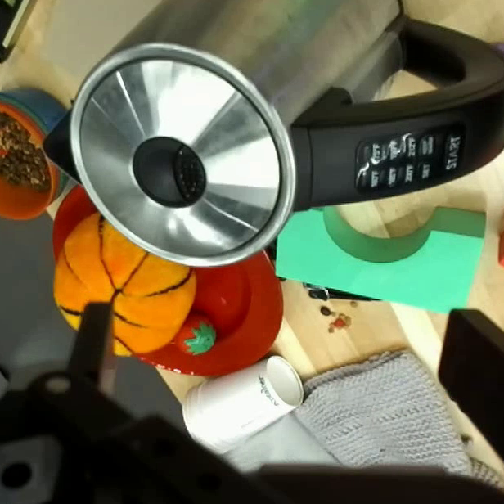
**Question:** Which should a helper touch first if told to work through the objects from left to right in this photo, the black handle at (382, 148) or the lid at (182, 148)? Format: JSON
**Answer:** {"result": "the lid"}

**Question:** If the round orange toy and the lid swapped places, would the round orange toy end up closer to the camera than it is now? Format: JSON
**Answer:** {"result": "yes"}

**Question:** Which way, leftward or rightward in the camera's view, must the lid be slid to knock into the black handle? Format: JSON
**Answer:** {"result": "rightward"}

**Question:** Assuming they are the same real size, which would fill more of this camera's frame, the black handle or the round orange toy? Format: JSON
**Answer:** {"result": "the black handle"}

